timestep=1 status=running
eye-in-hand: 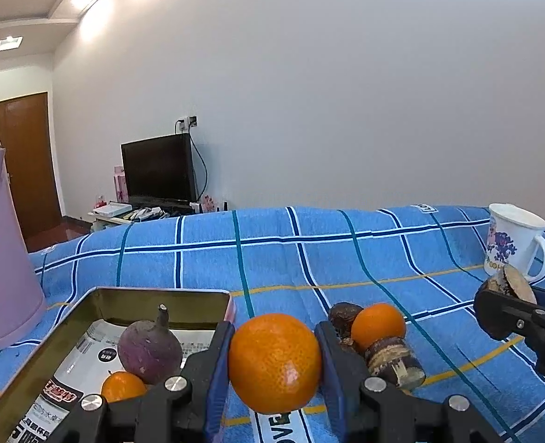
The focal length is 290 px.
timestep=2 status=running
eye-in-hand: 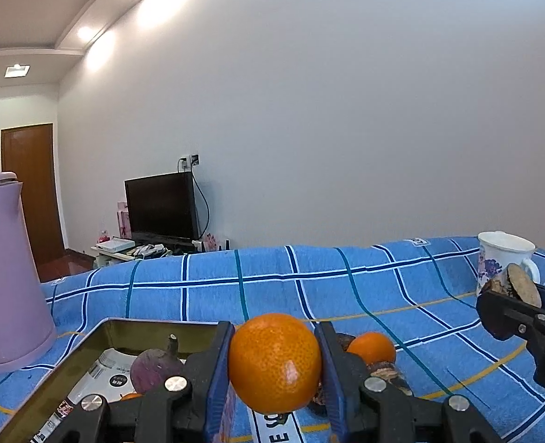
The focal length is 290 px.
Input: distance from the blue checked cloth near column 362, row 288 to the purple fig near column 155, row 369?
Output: 296 mm
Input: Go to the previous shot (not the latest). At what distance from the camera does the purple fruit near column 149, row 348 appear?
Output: 171 mm
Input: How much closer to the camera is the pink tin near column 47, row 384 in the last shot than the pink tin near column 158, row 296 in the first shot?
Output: 93 mm
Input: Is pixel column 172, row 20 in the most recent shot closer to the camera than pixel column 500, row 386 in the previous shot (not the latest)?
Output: No
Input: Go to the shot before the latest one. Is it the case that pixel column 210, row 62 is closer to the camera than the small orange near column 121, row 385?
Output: No
